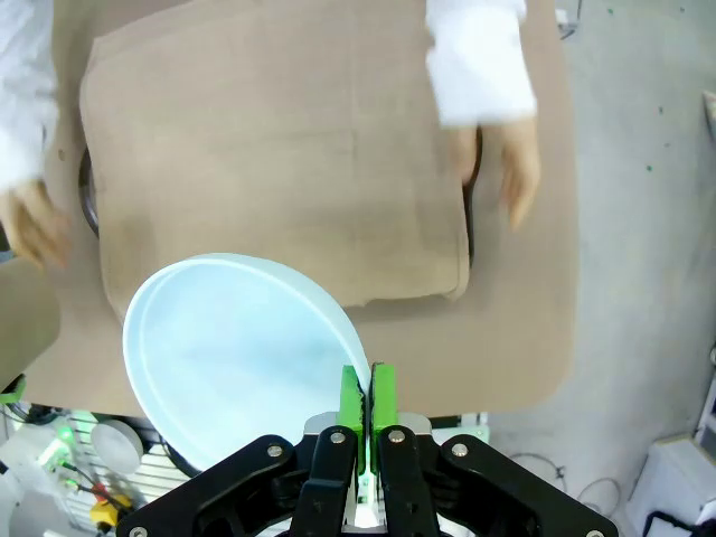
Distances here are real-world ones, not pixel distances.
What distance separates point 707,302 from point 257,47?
1855 mm

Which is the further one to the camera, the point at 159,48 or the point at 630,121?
the point at 630,121

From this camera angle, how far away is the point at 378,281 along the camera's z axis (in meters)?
0.388

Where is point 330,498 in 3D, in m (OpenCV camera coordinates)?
(-0.006, 0.049, 0.080)

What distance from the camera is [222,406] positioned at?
180 millimetres

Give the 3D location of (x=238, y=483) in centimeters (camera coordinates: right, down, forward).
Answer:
(-2.9, 5.0, 8.7)

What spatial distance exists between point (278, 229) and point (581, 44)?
1.321m

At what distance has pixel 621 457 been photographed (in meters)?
1.468

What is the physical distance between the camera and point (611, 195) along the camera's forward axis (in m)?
1.206

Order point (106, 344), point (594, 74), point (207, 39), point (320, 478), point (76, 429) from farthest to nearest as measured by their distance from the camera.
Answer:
point (594, 74)
point (76, 429)
point (106, 344)
point (207, 39)
point (320, 478)

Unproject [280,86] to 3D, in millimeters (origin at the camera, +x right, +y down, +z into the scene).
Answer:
(-77, -184, 360)

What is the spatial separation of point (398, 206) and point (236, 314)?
0.249 meters

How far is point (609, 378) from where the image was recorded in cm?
137.2

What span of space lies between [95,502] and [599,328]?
1.662 m

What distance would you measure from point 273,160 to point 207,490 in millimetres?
340

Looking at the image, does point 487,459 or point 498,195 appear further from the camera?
point 498,195

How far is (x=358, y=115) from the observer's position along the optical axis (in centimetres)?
36.4

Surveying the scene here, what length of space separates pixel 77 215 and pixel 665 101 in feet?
5.671

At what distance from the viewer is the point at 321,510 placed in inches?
3.01

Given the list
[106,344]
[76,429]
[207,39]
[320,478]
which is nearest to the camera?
[320,478]

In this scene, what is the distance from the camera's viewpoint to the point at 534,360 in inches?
16.60

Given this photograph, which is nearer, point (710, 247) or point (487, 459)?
point (487, 459)

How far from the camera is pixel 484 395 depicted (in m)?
0.434
